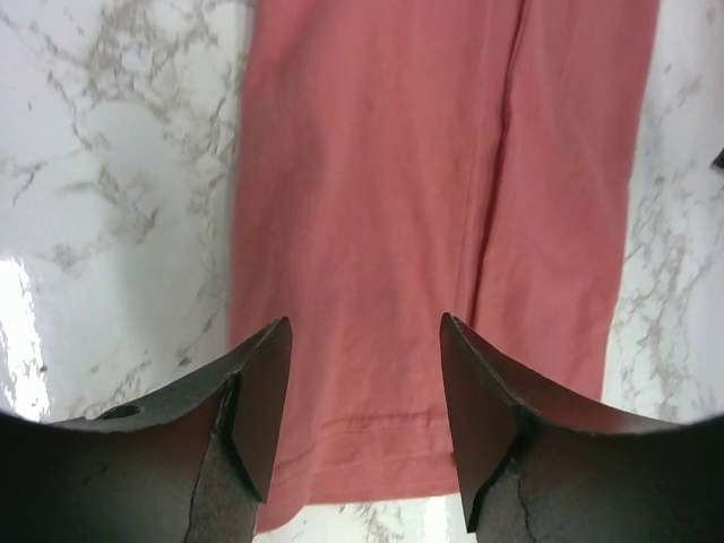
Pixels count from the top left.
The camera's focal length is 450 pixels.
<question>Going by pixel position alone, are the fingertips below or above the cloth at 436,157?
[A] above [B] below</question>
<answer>B</answer>
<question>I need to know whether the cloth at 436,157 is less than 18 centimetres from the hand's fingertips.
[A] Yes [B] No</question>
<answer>A</answer>
